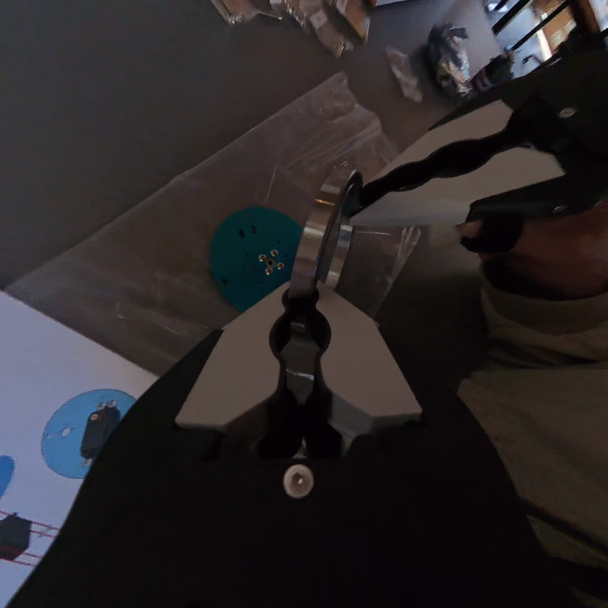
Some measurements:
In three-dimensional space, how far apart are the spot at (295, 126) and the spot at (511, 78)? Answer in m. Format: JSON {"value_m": 0.416}
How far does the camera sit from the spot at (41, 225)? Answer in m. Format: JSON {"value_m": 0.126}
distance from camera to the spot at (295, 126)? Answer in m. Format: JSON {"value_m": 0.214}
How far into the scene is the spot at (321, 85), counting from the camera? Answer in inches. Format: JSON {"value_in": 9.3}
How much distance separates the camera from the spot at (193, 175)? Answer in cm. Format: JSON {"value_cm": 16.7}
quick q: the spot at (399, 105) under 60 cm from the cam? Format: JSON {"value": true}
